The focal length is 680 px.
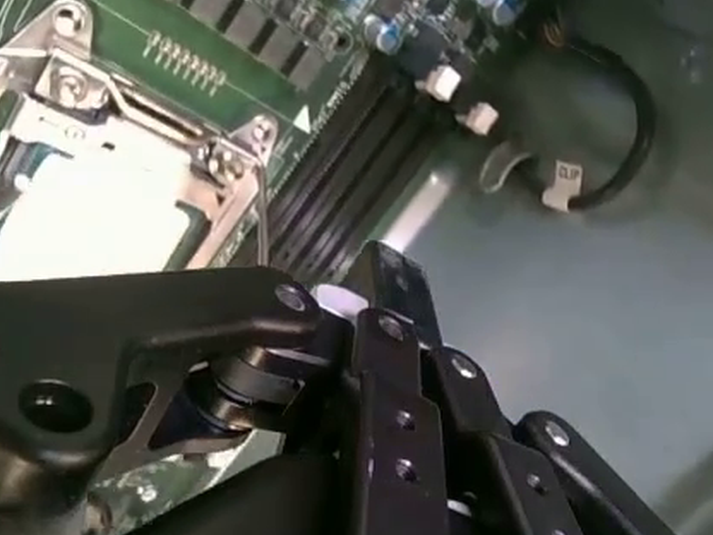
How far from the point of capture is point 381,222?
234 mm

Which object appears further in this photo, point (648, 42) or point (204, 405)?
point (648, 42)

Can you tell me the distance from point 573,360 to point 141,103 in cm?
13.1

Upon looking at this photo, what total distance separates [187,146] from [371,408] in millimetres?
113

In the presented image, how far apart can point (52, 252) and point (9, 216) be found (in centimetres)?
1.4

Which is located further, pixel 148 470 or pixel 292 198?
pixel 148 470

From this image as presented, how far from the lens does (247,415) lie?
10.5 centimetres

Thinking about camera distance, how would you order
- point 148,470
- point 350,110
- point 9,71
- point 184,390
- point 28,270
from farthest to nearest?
point 148,470, point 350,110, point 28,270, point 9,71, point 184,390

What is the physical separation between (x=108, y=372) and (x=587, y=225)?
0.15 metres

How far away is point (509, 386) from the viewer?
193 mm

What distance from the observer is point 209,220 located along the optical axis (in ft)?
0.64

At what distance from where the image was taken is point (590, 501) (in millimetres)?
101

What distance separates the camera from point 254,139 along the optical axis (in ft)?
0.63

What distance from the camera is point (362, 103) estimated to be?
0.20m

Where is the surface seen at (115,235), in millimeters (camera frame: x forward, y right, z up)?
(182, -64, 8)

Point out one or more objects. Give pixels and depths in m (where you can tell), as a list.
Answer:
- looped black cable (647, 120)
- cpu (96, 216): 0.177 m

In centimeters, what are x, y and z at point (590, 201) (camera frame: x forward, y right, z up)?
(18.5, 6.4, 1.8)

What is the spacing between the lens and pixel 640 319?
0.17 meters
